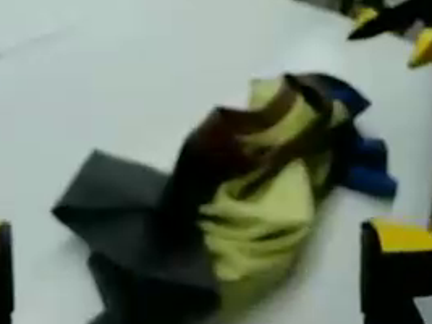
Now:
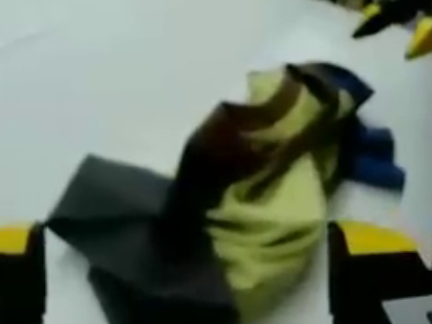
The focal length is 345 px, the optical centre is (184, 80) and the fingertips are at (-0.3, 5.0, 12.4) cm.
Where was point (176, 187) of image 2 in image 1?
[173, 183]
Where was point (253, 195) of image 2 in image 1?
[245, 194]
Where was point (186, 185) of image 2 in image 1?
[182, 181]
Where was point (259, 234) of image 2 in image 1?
[247, 229]
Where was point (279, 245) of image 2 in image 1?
[266, 241]
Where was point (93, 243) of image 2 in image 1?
[94, 231]
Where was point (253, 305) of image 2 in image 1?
[238, 296]
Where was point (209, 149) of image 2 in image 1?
[205, 150]
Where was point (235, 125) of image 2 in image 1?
[230, 128]
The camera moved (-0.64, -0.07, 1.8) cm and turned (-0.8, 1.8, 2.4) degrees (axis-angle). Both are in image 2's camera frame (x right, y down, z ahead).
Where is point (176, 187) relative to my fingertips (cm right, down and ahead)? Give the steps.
Match in image 1: (173, 183)
Lens distortion: small
Corrected for the turn = (173, 183) rotated by (0.8, -1.8, -2.4) degrees = (166, 179)
Parallax in x = 166 − 176 = -10 px
Pixels from centre = 166 − 184 = -18 px
Depth = (focal length × move right − pixels from centre × move ahead) / parallax = (345 × (-0.64) − (-18) × 1.8) / (-10) = (-220.8 − (-32.4)) / (-10) = -188.4 / (-10) = 18.8 cm
Right of the camera = (x − centre x) × depth / focal length = (176 − 184) × 18.8 / 345 = -0.4 cm
Down from the camera = (y − centre y) × depth / focal length = (187 − 80) × 18.8 / 345 = 5.8 cm
From the fingertips = (right, down, depth) − fingertips = (-0.4, 5.8, 18.8) − (-0.3, 5.0, 12.4) = (-0.1, 0.8, 6.4) cm
Would closing now pinch that exact spot? no
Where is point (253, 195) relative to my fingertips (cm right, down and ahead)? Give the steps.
Match in image 1: (245, 194)
Lens distortion: small
Corrected for the turn = (245, 194) rotated by (0.8, -1.8, -2.4) degrees = (238, 186)
Parallax in x = 238 − 253 = -15 px
Pixels from centre = 238 − 184 = 54 px
Depth = (focal length × move right − pixels from centre × move ahead) / parallax = (345 × (-0.64) − 54 × 1.8) / (-15) = (-220.8 − 97.2) / (-15) = -318 / (-15) = 21.2 cm
Right of the camera ≈ 4.5 cm
Down from the camera ≈ 7.4 cm
From the fingertips = (right, down, depth) − fingertips = (4.5, 7.4, 21.2) − (-0.3, 5.0, 12.4) = (4.8, 2.4, 8.8) cm
Would closing now pinch that exact spot? no
